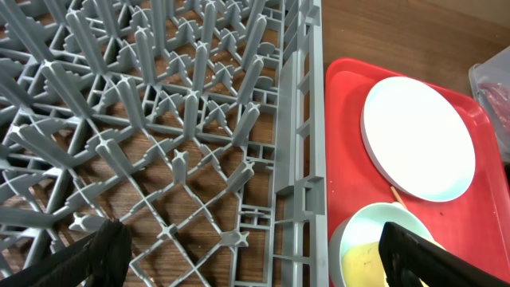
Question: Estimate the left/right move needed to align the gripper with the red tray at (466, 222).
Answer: right by 0.289 m

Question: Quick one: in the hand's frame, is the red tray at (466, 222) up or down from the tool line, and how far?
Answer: down by 0.179 m

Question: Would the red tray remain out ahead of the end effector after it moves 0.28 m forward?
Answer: no

